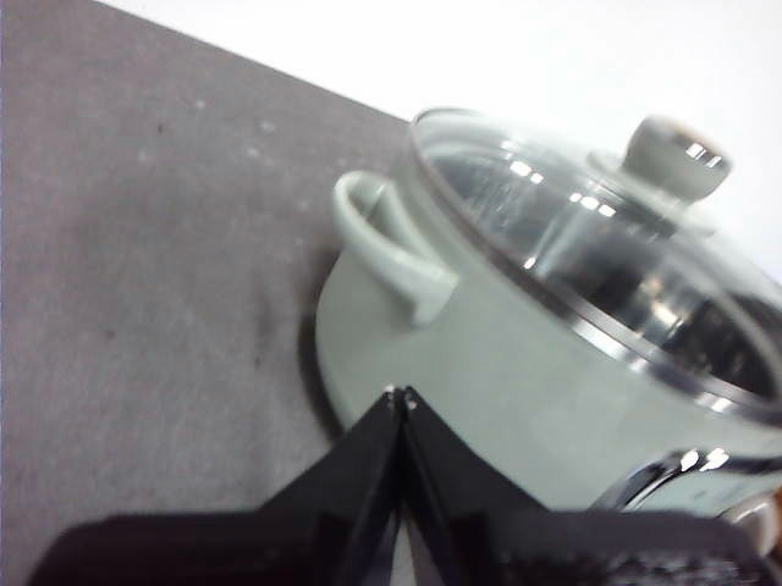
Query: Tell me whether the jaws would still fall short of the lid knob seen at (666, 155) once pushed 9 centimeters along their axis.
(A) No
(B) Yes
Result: (B)
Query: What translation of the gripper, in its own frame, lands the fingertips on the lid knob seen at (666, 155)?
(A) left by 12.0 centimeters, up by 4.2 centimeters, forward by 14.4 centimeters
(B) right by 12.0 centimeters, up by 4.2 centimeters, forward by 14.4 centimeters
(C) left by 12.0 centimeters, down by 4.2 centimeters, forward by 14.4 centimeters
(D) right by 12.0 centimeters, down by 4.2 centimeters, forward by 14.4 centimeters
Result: (B)
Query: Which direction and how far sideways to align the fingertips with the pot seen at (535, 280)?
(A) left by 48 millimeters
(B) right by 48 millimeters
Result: (B)
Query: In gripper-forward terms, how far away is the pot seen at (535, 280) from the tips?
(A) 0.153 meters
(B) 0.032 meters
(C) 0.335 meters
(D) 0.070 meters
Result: (D)
